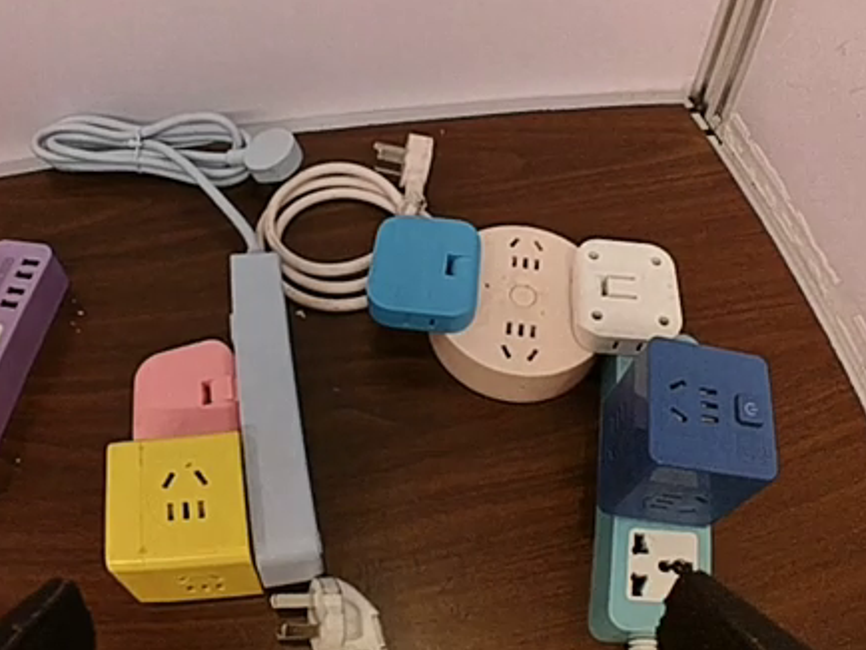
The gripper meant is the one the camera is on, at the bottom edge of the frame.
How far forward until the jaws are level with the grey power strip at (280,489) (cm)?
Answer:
The approach-axis offset between the TCP and the grey power strip at (280,489) is 14.5 cm.
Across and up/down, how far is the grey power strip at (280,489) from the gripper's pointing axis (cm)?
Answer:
To line the gripper up with the grey power strip at (280,489) in its own frame, it should move 3.8 cm left and 10.4 cm down.
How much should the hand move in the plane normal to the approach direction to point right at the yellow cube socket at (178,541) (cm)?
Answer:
In the gripper frame, pointing the fingers straight at the yellow cube socket at (178,541) calls for a shift of 7.6 cm left and 10.9 cm down.
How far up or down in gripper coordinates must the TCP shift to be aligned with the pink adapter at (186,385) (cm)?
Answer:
The up/down move of the end effector in its own frame that lines it up with the pink adapter at (186,385) is 10.2 cm down.
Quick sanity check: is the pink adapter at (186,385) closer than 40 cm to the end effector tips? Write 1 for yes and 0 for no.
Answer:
1
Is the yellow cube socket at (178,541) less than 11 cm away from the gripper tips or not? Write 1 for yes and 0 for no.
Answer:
0
